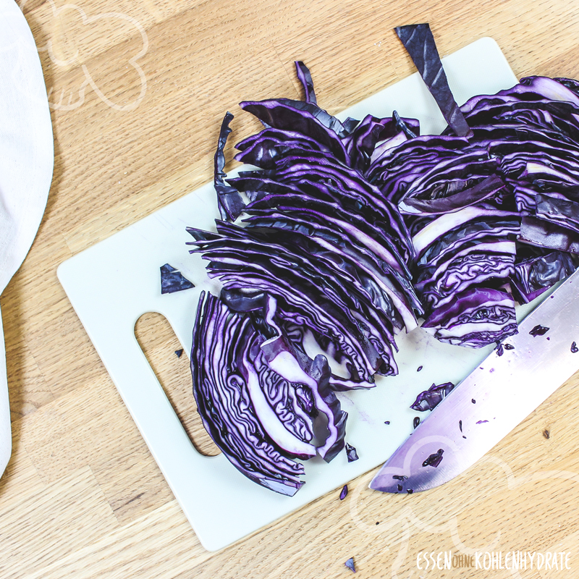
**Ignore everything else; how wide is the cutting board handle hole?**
23 mm

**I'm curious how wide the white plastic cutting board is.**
252 mm

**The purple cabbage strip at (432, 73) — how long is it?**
90 mm

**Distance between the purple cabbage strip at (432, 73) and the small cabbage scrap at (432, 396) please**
236 mm

